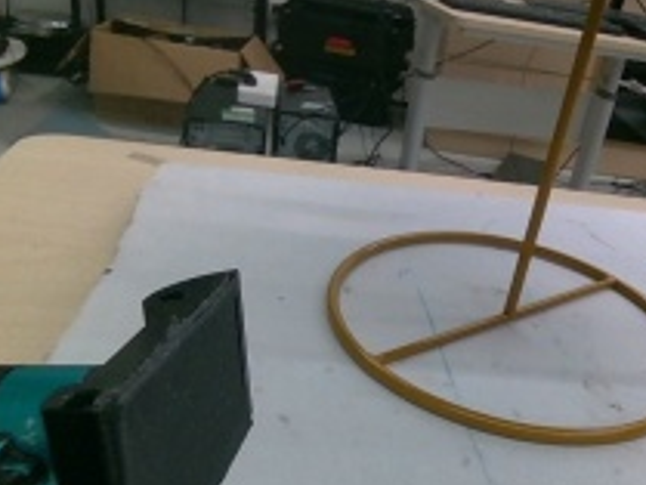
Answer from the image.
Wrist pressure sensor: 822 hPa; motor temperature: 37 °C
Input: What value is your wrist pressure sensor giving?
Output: My wrist pressure sensor reads 822 hPa.
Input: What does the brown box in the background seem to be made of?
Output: It seems to be made of cardboard.
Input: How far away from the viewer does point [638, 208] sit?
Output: It's roughly 0.44 metres from the lens.
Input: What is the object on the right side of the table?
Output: It is a gold-coloured stand with a ring-shaped base and an upright rod.
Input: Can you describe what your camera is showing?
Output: A gold-coloured stand with a round base sits on a white sheet covering part of a light-coloured table, with a dark gripper part at the lower left and a box and black equipment in the background.
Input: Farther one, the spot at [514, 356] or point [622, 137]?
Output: Farther: point [622, 137]
